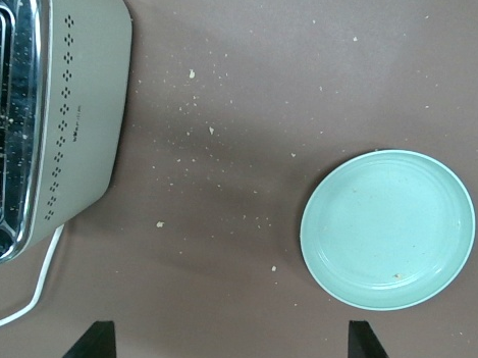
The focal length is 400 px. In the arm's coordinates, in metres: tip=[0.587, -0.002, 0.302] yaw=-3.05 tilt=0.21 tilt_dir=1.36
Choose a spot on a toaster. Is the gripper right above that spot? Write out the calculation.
Toaster: pixel (29, 35)
Where the gripper would land: (264, 158)
Gap right in the image ≈ -0.147 m
Gap up in the image ≈ 0.128 m
Image right, in the arm's axes = (cos(yaw), sin(yaw)) = (cos(-3.05), sin(-3.05)) = (-0.996, -0.091)
Image up, in the arm's axes = (-sin(yaw), cos(yaw)) = (0.091, -0.996)
Move = gap right * image right + gap up * image up = -0.147 * (-0.996, -0.091) + 0.128 * (0.091, -0.996) = (0.158, -0.114) m
New position = tip + move = (0.587, -0.002) + (0.158, -0.114) = (0.745, -0.116) m
Length of the move = sqrt(0.158^2 + (-0.114)^2) = 0.195 m
Lined up (within 0.02 m)? 0.195 >= 0.02, so no
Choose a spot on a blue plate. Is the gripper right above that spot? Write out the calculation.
Blue plate: pixel (387, 228)
Where the gripper would land: (264, 158)
Gap right in the image ≈ 0.145 m
Gap up in the image ≈ -0.086 m
Image right, in the arm's axes = (cos(yaw), sin(yaw)) = (cos(-3.05), sin(-3.05)) = (-0.996, -0.091)
Image up, in the arm's axes = (-sin(yaw), cos(yaw)) = (0.091, -0.996)
Move = gap right * image right + gap up * image up = 0.145 * (-0.996, -0.091) + (-0.086) * (0.091, -0.996) = (-0.152, 0.072) m
New position = tip + move = (0.587, -0.002) + (-0.152, 0.072) = (0.435, 0.070) m
Length of the move = sqrt((-0.152)^2 + 0.072^2) = 0.168 m
Lined up (within 0.02 m)? 0.168 >= 0.02, so no
